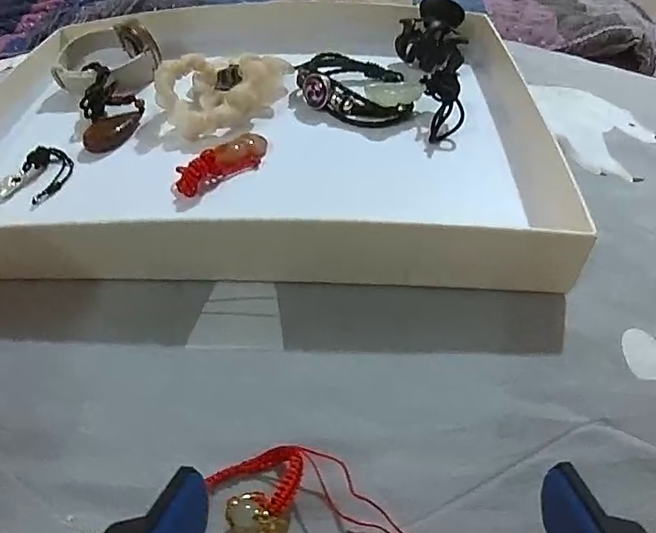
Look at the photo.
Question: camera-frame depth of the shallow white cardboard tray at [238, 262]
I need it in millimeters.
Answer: 190mm

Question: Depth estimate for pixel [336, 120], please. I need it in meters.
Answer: 0.278m

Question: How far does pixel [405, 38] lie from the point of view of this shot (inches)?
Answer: 12.5in

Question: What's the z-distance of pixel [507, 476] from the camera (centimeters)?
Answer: 14.4cm

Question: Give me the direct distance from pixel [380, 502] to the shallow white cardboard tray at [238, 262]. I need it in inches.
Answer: 3.9in

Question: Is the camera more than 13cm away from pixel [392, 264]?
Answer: yes

